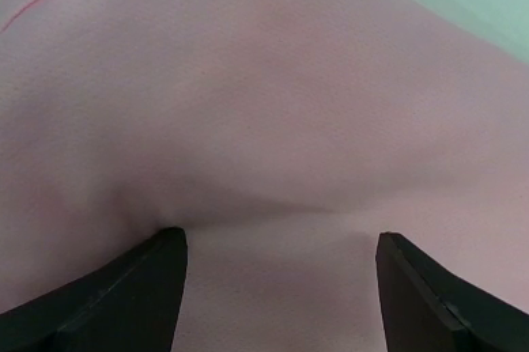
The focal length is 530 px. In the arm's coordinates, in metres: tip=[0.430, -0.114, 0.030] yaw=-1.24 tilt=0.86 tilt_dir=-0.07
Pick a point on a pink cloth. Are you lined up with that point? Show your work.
Pink cloth: pixel (185, 68)
Where the gripper would land if lowered straight down: (270, 238)
Gap right in the image ≈ -0.024 m
Gap up in the image ≈ 0.047 m
Image right, in the arm's axes = (cos(yaw), sin(yaw)) = (cos(-1.24), sin(-1.24)) = (0.325, -0.946)
Image up, in the arm's axes = (-sin(yaw), cos(yaw)) = (0.946, 0.325)
Move = gap right · image right + gap up · image up = -0.024 · (0.325, -0.946) + 0.047 · (0.946, 0.325) = (0.037, 0.038) m
Target = tip + move = (0.430, -0.114) + (0.037, 0.038) = (0.467, -0.076) m
Length of the move = √(0.037² + 0.038²) = 0.053 m
Lined up (within 0.02 m)? 0.053 ≥ 0.02, so no
